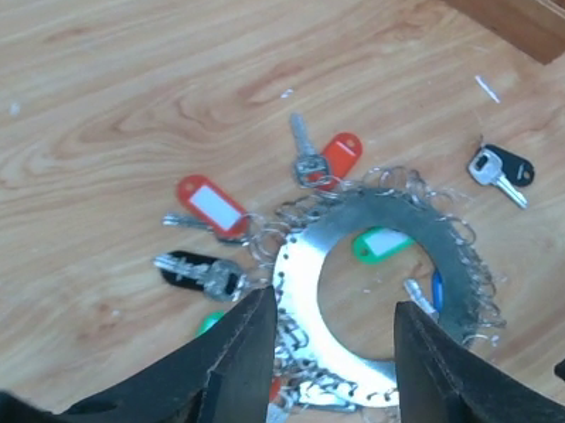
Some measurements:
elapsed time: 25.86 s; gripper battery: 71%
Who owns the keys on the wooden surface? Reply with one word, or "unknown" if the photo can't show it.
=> Unknown
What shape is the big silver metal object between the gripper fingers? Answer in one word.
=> Ring
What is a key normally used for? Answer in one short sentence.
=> A key is normally used to open or close a lock.
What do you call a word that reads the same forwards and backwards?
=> A palindrome
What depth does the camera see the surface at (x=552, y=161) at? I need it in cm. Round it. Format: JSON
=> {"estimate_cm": 41}
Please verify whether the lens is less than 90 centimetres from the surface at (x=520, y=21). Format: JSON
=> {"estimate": true}
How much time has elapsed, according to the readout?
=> 25.86 s
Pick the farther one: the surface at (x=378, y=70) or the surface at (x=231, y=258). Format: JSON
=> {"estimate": "surface at (x=378, y=70)"}
